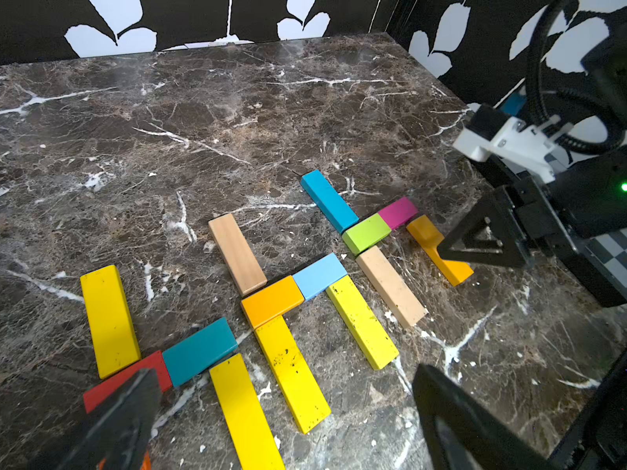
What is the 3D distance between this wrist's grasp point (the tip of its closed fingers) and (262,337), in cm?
16.5

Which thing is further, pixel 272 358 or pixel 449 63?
pixel 449 63

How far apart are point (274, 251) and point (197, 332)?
117 millimetres

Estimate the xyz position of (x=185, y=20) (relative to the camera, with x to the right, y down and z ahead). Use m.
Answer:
(-0.236, -0.370, 0.449)

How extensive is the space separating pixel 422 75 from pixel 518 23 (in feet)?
0.571

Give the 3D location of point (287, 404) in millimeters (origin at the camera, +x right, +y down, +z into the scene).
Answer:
(-25, 144, 241)

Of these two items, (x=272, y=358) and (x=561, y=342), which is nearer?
(x=272, y=358)

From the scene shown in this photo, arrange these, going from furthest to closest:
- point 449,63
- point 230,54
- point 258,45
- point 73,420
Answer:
point 449,63, point 258,45, point 230,54, point 73,420

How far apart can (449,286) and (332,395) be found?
204 millimetres

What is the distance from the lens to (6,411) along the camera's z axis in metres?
0.178

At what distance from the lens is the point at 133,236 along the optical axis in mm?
268

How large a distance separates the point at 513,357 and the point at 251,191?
0.363m

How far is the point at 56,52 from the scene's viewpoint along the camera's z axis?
1.224ft

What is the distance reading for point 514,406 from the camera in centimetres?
30.9

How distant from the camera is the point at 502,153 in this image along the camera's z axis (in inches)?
10.76

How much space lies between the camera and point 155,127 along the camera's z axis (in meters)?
0.346

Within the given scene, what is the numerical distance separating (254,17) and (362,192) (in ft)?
1.383

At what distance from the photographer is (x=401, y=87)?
22.77 inches

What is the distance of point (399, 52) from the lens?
66.1cm

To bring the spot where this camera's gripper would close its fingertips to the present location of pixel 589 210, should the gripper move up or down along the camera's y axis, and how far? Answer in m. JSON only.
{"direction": "up", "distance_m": 0.066}

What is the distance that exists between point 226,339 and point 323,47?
60.2 cm

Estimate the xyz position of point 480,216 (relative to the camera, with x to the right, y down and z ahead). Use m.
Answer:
(0.152, -0.017, 0.264)

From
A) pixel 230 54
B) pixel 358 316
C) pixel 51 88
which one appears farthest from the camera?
pixel 230 54

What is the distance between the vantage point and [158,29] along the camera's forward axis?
1.428 ft

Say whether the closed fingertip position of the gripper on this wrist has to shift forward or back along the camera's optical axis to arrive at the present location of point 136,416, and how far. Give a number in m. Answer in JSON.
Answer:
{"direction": "back", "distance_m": 0.018}

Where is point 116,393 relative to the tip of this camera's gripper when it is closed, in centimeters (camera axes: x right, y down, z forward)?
(-4.7, -0.3, -2.2)

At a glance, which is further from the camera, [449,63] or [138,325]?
[449,63]
